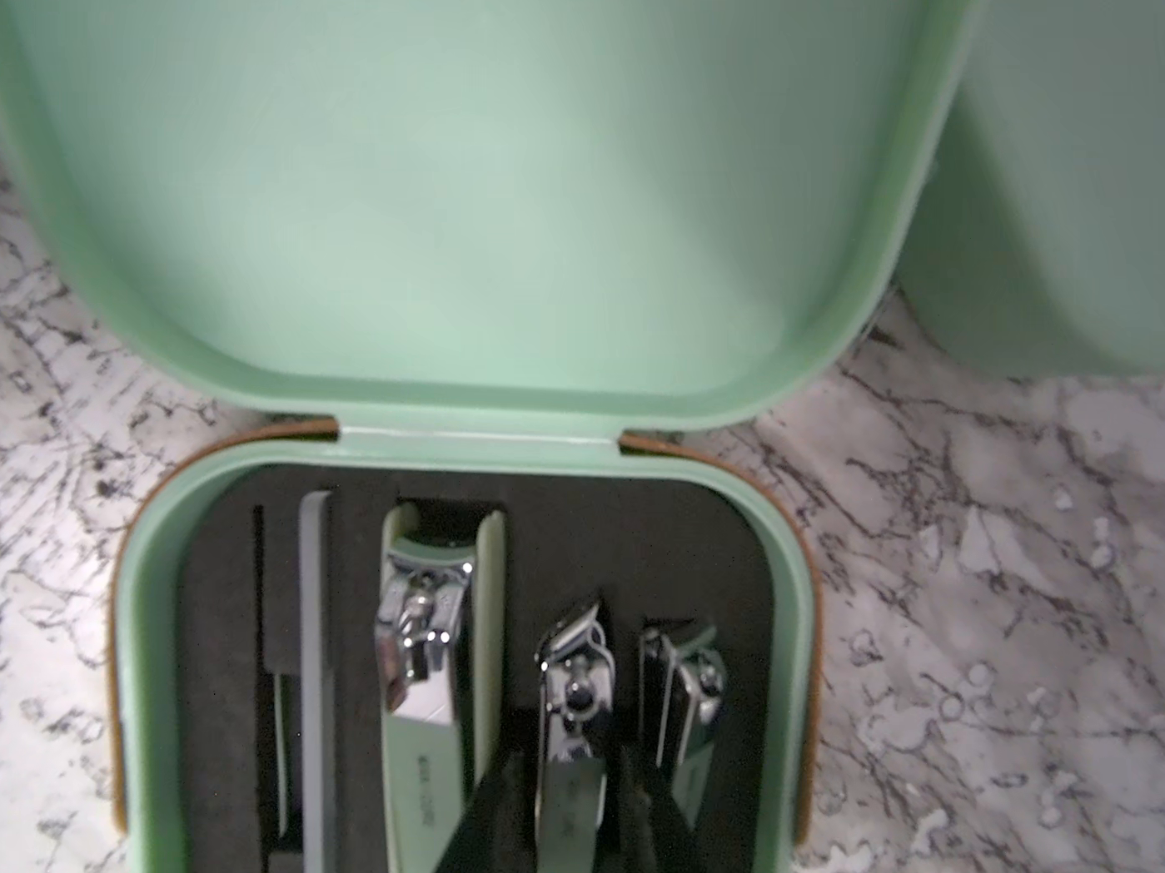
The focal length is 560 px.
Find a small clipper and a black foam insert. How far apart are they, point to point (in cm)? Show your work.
Small clipper: at (574, 656), depth ≈ 9.2 cm
Black foam insert: at (652, 541), depth ≈ 9.3 cm
Offset across the image ≈ 2.2 cm
Depth offset = 9.3 - 9.2 = 0.1 cm
Total distance = √(offset across the image² + depth offset²) = √(2.2² + 0.1²) = 2.2 cm
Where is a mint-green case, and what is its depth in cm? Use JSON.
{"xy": [502, 222], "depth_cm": 6.7}
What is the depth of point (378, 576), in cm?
9.1
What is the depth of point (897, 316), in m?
0.104
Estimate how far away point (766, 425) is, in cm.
10.6
